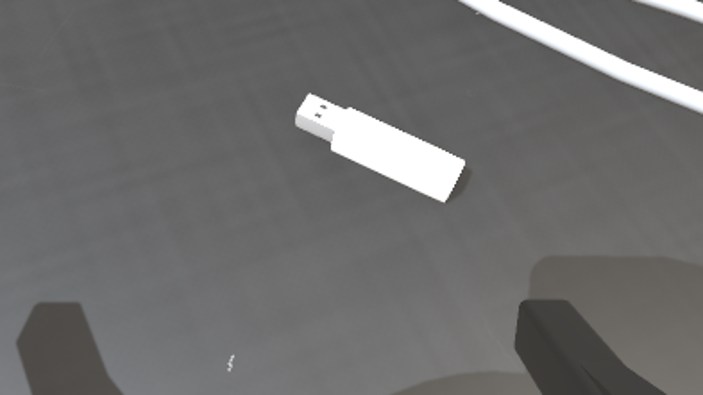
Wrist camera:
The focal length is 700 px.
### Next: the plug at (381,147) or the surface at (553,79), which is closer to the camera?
The plug at (381,147).

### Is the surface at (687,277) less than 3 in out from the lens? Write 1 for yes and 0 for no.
0

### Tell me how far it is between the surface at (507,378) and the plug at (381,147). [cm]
About 6.8 cm.

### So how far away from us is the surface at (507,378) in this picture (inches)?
About 6.8 in.

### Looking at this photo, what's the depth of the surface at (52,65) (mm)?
About 199 mm.

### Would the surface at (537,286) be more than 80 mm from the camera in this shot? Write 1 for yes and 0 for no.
1

